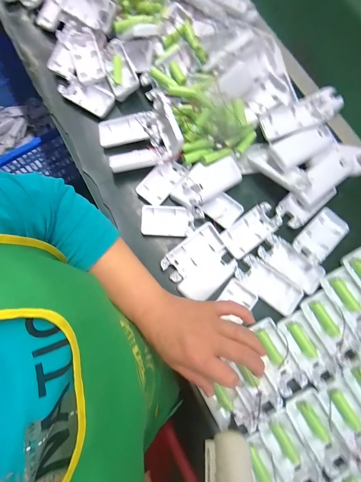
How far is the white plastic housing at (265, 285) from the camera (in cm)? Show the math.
Edge pixels: (238, 269), (295, 310)
Physical span ≈ 10.3 cm
Span in the image = √((295 − 238)² + (310 − 269)²) = 70 px
Focal length ≈ 250 px
Depth = focal length × physical span ÷ span in the image = 250 × 10.3 ÷ 70 = 36.8 cm
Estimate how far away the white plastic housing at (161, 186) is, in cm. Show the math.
Edge pixels: (176, 162), (144, 200)
Physical span ≈ 8.0 cm
Span in the image = √((176 − 144)² + (200 − 162)²) = 50 px
Depth = focal length × physical span ÷ span in the image = 250 × 8.0 ÷ 50 = 40.0 cm
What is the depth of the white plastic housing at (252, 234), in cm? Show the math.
Edge pixels: (224, 245), (271, 207)
Physical span ≈ 9.3 cm
Span in the image = √((271 − 224)² + (245 − 207)²) = 60 px
Depth = focal length × physical span ÷ span in the image = 250 × 9.3 ÷ 60 = 38.8 cm
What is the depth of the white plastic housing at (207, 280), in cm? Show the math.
Edge pixels: (192, 299), (233, 259)
Physical span ≈ 8.6 cm
Span in the image = √((233 − 192)² + (299 − 259)²) = 57 px
Depth = focal length × physical span ÷ span in the image = 250 × 8.6 ÷ 57 = 37.7 cm
